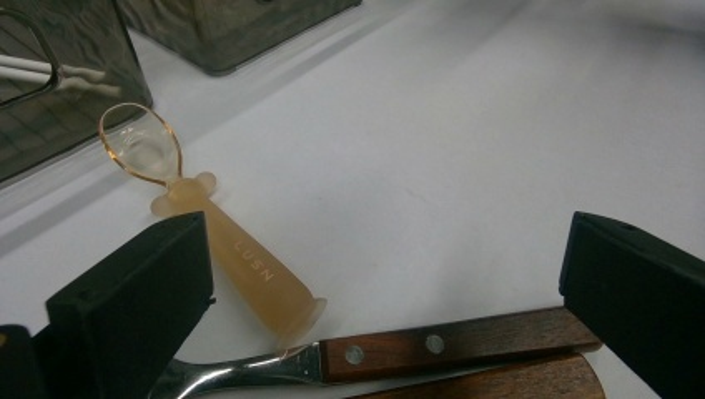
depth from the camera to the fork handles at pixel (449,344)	4.6 inches.
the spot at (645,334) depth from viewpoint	2.6 inches.
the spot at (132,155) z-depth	6.5 inches.
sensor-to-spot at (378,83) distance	8.7 inches.
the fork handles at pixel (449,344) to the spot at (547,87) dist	7.8 inches.
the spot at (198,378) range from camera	4.3 inches.
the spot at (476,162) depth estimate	7.4 inches.
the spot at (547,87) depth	9.4 inches.
